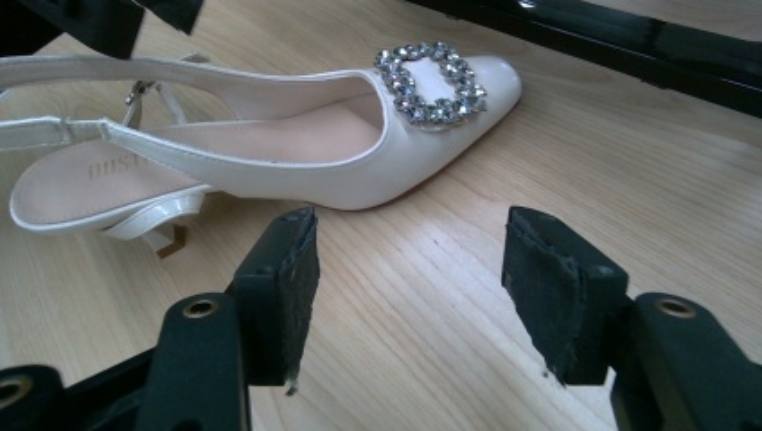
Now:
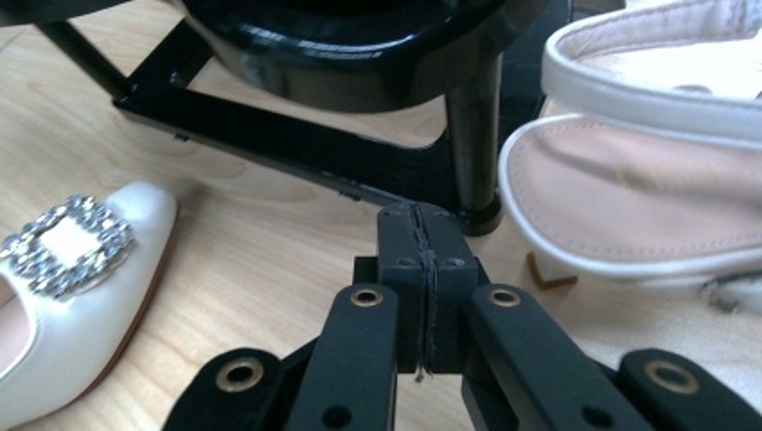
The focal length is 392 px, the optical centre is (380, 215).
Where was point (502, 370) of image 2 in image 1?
on the gripper
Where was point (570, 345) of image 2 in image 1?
on the gripper
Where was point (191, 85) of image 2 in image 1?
out of view
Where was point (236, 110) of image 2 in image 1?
out of view
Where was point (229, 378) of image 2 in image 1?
on the gripper
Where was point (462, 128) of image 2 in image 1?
out of view
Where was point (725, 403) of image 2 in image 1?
on the gripper
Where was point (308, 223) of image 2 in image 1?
[605, 101]
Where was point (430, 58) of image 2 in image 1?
out of view
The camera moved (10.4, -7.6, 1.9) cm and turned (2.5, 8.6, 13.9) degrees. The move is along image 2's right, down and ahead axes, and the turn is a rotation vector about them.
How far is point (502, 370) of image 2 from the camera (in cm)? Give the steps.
Match in image 1: it moves with the camera, so can't triangulate
Depth by eye ≈ 5.9 cm
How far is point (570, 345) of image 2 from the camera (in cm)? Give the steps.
Match in image 1: it moves with the camera, so can't triangulate
Depth by eye ≈ 5.9 cm
